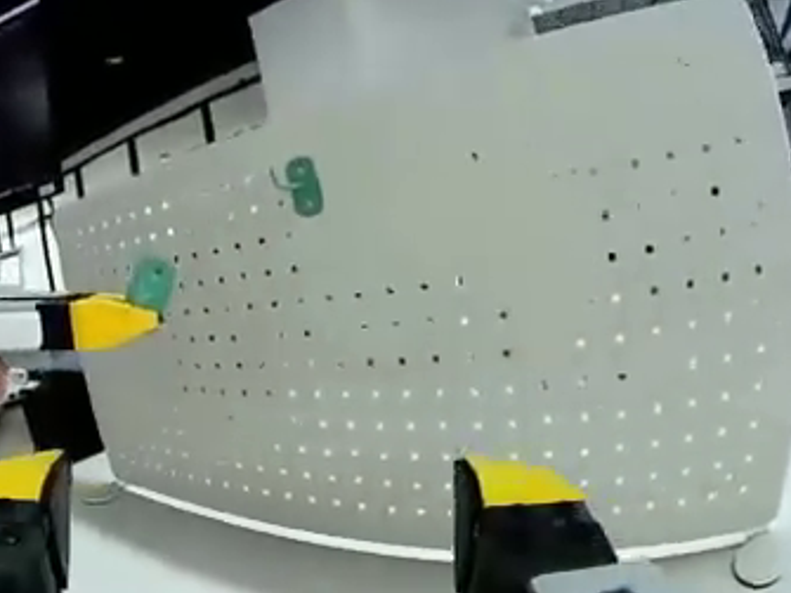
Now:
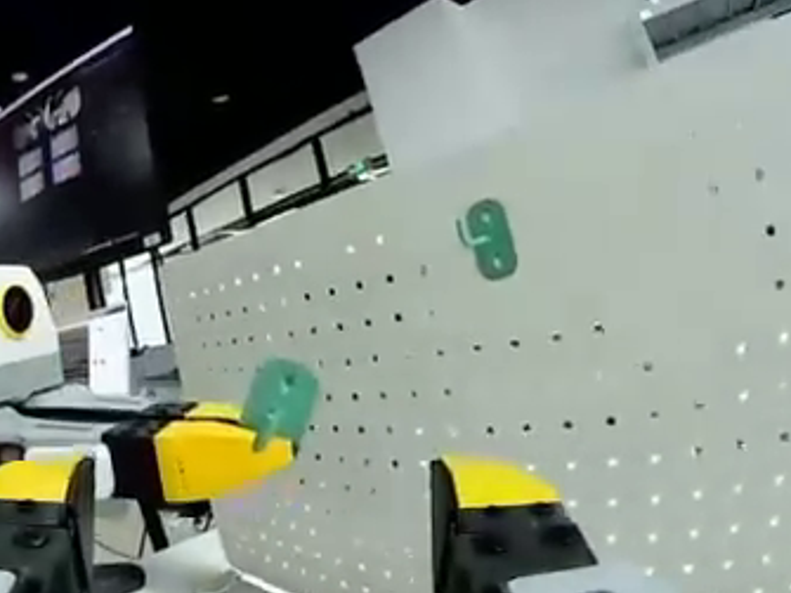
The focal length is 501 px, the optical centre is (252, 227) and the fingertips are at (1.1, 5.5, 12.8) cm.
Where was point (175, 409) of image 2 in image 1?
[73, 293]
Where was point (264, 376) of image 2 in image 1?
[139, 270]
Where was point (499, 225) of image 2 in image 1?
[310, 174]
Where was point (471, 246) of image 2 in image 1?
[289, 190]
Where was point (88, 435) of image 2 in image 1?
[26, 307]
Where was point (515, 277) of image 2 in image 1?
[325, 215]
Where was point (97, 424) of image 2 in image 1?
[31, 301]
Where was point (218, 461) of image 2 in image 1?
[109, 320]
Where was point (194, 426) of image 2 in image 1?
[94, 300]
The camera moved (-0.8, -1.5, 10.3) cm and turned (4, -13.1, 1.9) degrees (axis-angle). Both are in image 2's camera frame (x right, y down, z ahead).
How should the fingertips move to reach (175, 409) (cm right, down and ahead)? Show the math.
In image 1: (73, 293)
Lens distortion: too large to triangulate
Estimated depth ≈ 19.7 cm
Right of the camera ≈ -3.2 cm
Down from the camera ≈ 7.6 cm
From the fingertips = (right, down, depth) - fingertips = (-3.2, 7.6, 19.7) - (1.1, 5.5, 12.8) = (-4.3, 2.1, 6.9) cm
Would closing now pinch that exact spot? no
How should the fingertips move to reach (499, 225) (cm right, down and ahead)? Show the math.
In image 1: (310, 174)
Lens distortion: too large to triangulate
Estimated depth ≈ 25.3 cm
Right of the camera ≈ 13.6 cm
Down from the camera ≈ -0.1 cm
From the fingertips = (right, down, depth) - fingertips = (13.6, -0.1, 25.3) - (1.1, 5.5, 12.8) = (12.5, -5.6, 12.5) cm
Would closing now pinch that exact spot? no
